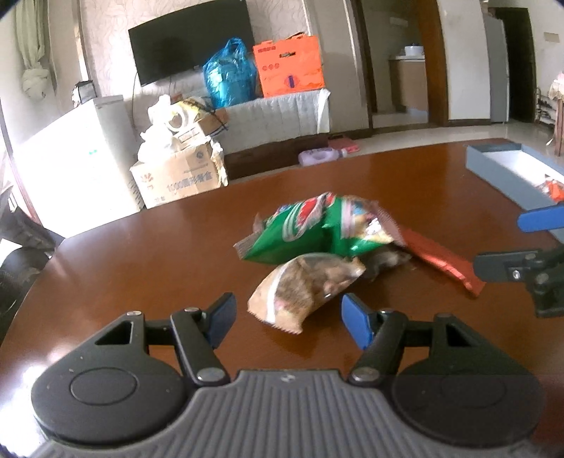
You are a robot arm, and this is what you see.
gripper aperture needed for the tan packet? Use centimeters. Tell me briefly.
4.3 centimetres wide.

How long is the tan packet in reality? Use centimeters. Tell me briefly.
7.6 centimetres or so.

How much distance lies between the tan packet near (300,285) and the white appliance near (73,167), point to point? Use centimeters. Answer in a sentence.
It's about 180.6 centimetres.

